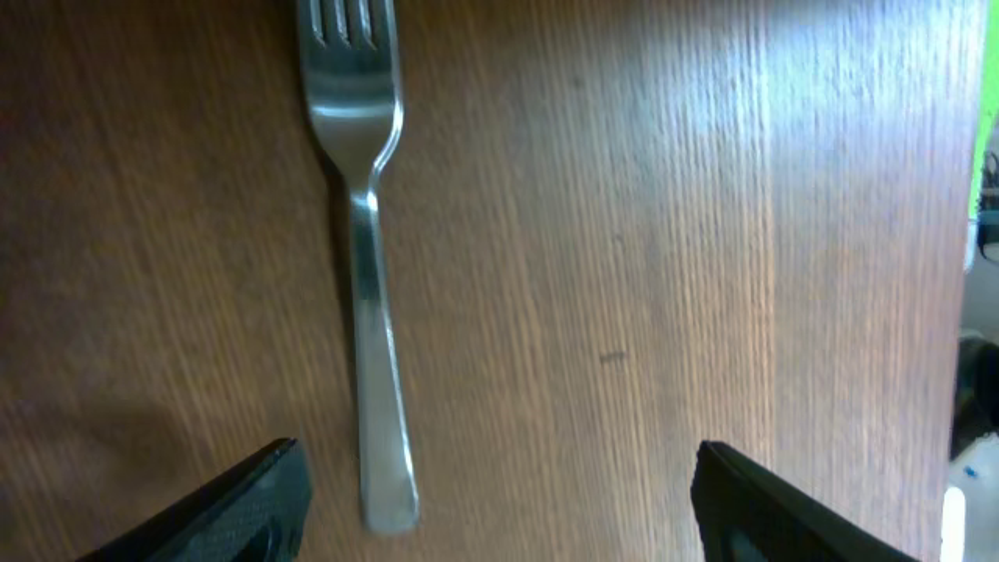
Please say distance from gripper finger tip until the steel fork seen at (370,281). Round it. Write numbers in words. Three inches.
